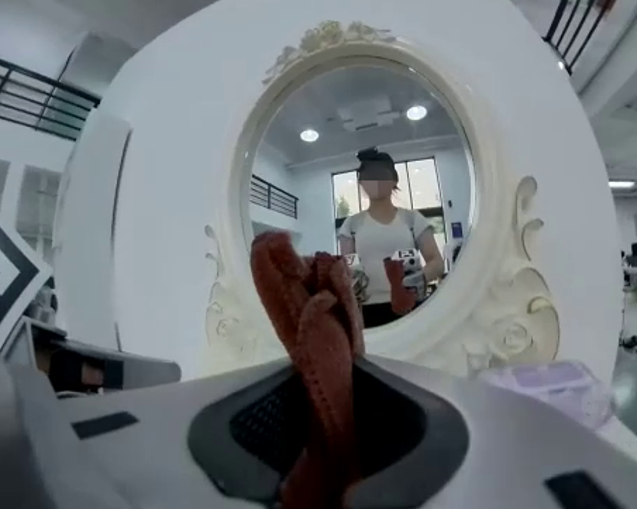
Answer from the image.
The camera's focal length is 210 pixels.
Prompt: distance point (475, 357) and point (389, 371)
Answer in centimetres. Roughly is fine. Don't use digits.
Response: Twenty-six centimetres

Prompt: How far off is point (437, 59) from whoever took this picture? Answer in centimetres. Roughly is fine. Don't use digits.
Response: Twenty-five centimetres

Prompt: Determine whether point (389, 371) is positioned at a distance of less than 4 centimetres from the camera. Reply YES or NO.
Response: NO

